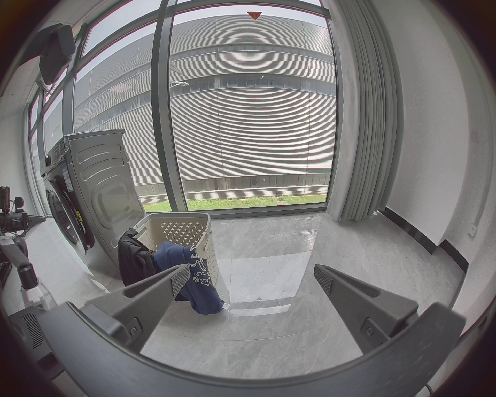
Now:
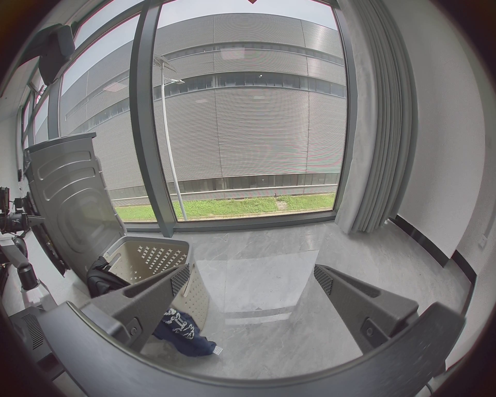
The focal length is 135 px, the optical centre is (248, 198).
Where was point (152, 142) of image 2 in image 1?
[169, 140]
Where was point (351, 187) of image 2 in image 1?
[338, 180]
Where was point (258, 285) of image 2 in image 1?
[259, 258]
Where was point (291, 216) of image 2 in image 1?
[287, 206]
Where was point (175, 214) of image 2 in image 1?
[187, 207]
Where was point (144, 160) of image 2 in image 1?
[163, 155]
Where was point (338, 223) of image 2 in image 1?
[329, 213]
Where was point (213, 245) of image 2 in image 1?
[220, 229]
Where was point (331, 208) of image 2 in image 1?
[324, 200]
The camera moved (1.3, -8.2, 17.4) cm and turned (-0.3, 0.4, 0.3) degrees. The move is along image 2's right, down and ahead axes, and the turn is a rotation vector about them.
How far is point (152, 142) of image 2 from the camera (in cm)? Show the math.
In image 1: (169, 140)
Lens distortion: too large to triangulate
Depth ≈ 75.4 cm
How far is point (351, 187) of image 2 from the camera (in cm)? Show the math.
In image 1: (338, 180)
Lens distortion: too large to triangulate
Depth ≈ 80.0 cm
